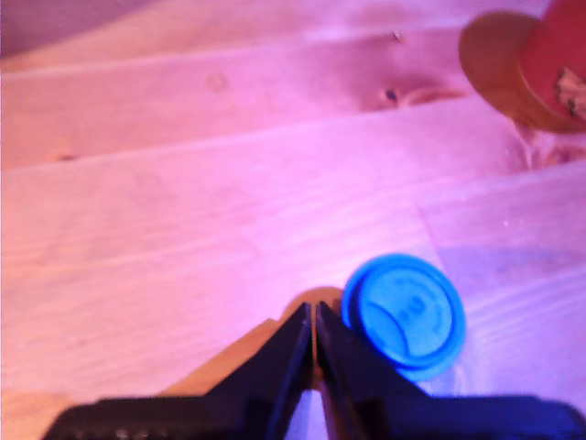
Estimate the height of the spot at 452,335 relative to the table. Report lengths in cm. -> 4.4 cm
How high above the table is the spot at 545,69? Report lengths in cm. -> 1.5 cm
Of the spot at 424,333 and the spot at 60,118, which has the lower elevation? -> the spot at 60,118
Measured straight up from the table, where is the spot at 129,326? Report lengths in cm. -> 0.0 cm
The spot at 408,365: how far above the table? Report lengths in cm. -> 4.5 cm
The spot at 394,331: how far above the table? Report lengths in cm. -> 4.5 cm
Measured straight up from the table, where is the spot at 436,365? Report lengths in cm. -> 4.2 cm
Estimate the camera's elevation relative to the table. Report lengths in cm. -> 15.8 cm
